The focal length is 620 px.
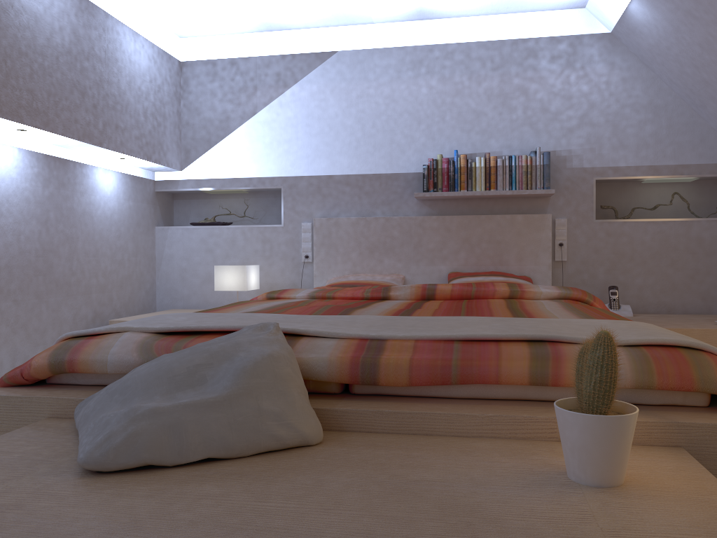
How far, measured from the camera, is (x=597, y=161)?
419cm

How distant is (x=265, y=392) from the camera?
132 centimetres

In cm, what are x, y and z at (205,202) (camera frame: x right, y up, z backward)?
(-124, 54, -503)

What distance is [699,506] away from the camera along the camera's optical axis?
3.27 ft

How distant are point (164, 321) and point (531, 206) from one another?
3049mm

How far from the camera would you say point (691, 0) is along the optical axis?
3.17m

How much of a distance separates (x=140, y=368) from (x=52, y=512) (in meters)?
0.47

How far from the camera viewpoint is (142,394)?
1330 millimetres

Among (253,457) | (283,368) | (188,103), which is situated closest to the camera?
(253,457)

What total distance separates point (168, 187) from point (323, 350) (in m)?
3.56

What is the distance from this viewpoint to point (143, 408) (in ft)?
4.06

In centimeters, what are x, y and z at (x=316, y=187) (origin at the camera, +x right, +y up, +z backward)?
(-31, 60, -455)

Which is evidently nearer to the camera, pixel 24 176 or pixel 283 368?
pixel 283 368

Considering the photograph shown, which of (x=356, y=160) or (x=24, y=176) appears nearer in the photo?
(x=24, y=176)

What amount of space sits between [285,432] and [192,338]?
0.55 meters

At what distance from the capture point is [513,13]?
4273 millimetres

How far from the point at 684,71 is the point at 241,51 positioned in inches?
119

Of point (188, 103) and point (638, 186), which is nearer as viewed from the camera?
point (638, 186)

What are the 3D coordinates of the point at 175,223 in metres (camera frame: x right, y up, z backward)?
(-1.50, 0.38, -5.08)

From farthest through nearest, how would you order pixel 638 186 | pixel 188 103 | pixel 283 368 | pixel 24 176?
pixel 188 103 > pixel 638 186 > pixel 24 176 > pixel 283 368

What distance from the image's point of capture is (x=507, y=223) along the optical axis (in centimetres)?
421

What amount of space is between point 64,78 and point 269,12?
1491mm

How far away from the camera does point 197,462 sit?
1223mm
